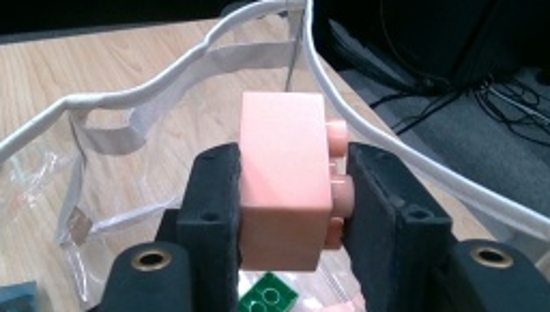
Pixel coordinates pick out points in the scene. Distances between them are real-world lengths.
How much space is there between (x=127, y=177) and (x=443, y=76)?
1481 mm

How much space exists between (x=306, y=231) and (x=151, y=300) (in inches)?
1.70

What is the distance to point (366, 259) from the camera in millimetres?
89

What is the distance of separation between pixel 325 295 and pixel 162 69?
1.066 ft

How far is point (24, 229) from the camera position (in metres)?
0.376

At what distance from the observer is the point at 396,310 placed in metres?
0.079

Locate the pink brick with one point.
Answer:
[286,175]

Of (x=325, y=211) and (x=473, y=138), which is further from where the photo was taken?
(x=473, y=138)

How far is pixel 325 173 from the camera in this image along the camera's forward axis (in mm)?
98

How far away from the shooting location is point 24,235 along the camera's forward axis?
0.372 m

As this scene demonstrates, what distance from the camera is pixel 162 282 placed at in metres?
0.064

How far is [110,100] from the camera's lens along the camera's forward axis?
0.212 m

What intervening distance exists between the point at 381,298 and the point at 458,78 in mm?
1746

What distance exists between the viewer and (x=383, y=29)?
1680mm

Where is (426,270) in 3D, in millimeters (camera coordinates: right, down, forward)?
(24, 18, 77)

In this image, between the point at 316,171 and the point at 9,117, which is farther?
the point at 9,117

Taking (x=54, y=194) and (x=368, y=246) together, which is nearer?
(x=368, y=246)

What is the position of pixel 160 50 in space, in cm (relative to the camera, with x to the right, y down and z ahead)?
(-14.5, -13.3, 58.1)
